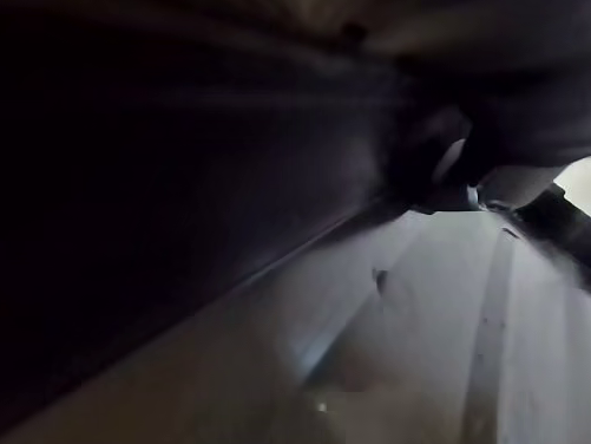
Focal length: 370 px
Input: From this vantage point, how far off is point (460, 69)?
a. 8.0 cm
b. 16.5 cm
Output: a
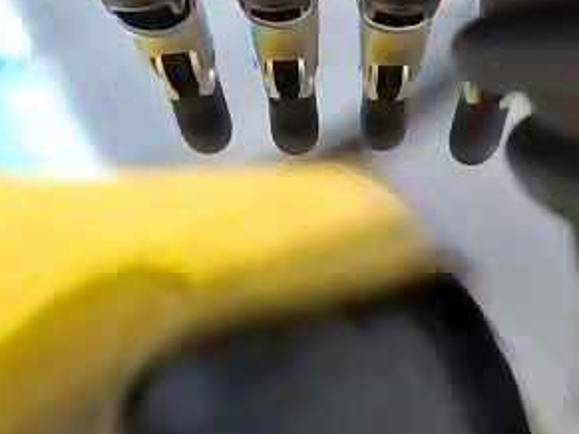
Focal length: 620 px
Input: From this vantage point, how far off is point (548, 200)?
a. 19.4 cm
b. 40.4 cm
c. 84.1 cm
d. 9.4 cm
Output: d
